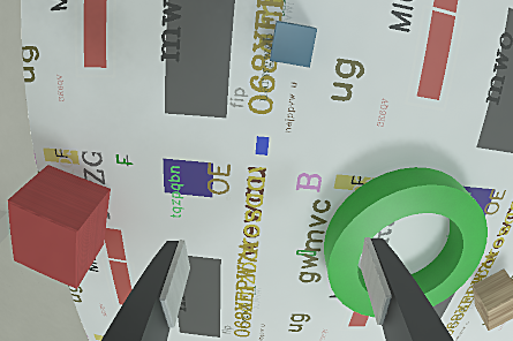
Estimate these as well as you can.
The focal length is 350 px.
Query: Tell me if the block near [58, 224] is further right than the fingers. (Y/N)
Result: N.
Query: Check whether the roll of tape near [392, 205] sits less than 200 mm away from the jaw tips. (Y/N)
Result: Y.
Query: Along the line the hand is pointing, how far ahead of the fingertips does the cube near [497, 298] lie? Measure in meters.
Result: 0.063 m.
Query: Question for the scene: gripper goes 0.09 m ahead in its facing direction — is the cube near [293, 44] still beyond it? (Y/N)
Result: N.
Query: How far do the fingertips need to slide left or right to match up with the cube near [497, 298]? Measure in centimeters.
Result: Right 18.3 cm.
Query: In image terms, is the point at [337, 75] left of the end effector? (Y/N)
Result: N.
